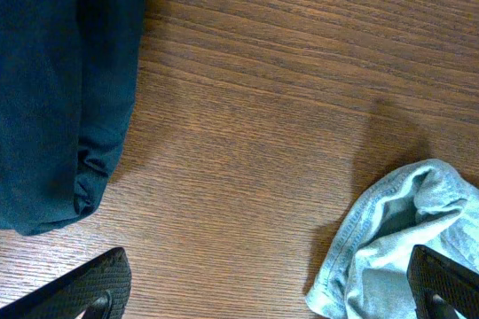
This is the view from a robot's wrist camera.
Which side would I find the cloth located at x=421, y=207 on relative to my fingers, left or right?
right

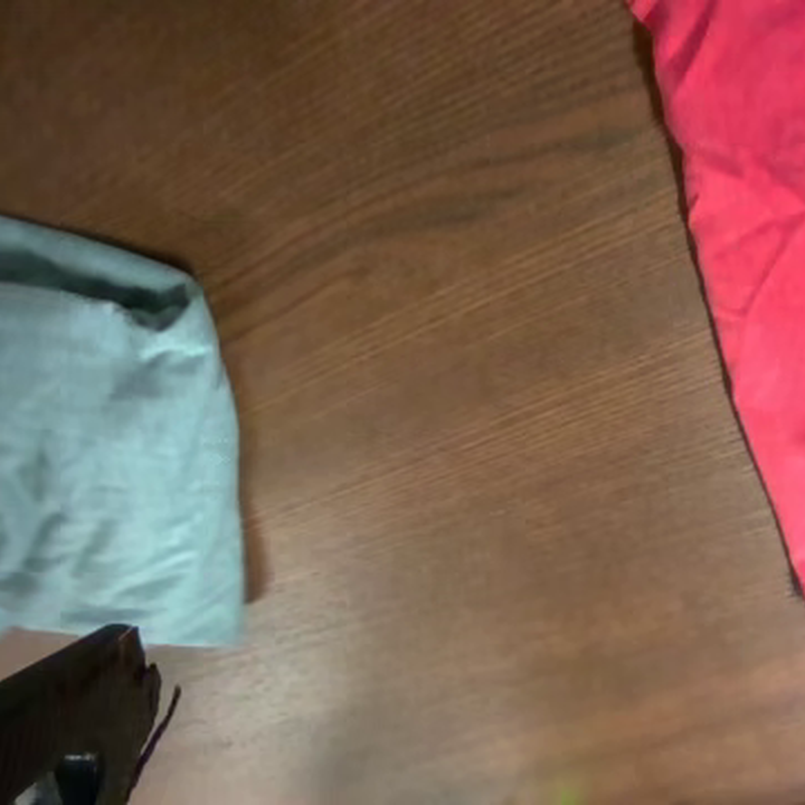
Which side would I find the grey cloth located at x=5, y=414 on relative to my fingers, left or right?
left

